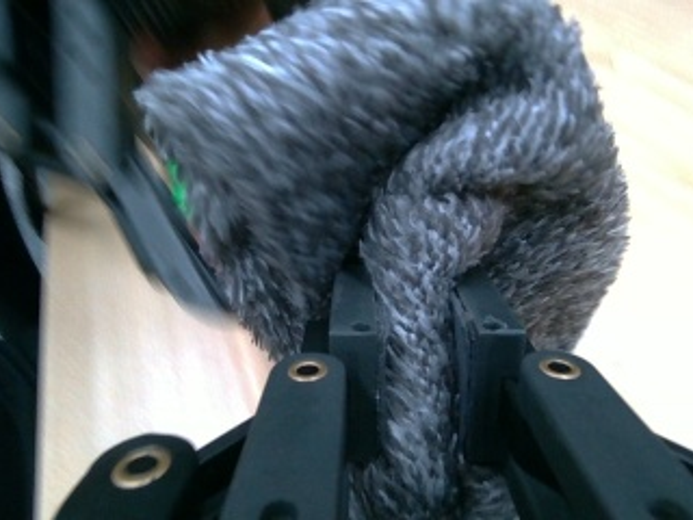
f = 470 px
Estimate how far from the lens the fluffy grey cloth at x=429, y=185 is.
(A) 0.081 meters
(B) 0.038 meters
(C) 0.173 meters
(A) 0.081 meters

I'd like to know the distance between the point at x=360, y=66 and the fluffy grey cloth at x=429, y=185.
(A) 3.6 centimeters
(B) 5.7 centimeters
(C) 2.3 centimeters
(C) 2.3 centimeters

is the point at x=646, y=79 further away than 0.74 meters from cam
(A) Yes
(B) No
(B) No

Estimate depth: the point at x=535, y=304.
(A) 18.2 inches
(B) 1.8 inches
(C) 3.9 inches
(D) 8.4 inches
(C) 3.9 inches

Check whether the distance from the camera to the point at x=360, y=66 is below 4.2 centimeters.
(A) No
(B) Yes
(A) No

